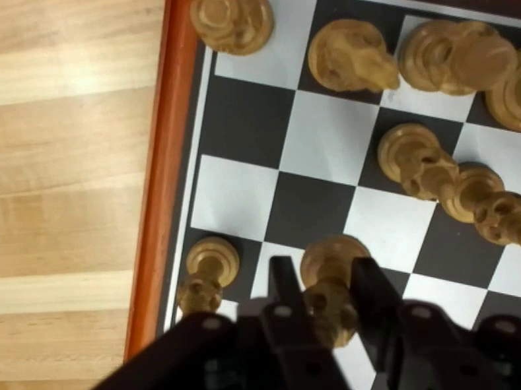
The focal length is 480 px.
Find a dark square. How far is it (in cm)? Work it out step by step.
Pixel: (312, 200)
Endpoints: (272, 206), (345, 221)
Size in pixels = √((345 - 272)² + (221 - 206)²) = 75 px
Actual size ≈ 3.9 cm
Distance = focal length × actual size / size in pixels = 480 × 3.9 / 75 = 25.0 cm
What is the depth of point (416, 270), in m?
0.258
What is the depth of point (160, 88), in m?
0.245
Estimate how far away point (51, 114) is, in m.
0.275
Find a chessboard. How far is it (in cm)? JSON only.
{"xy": [282, 185], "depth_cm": 25.1}
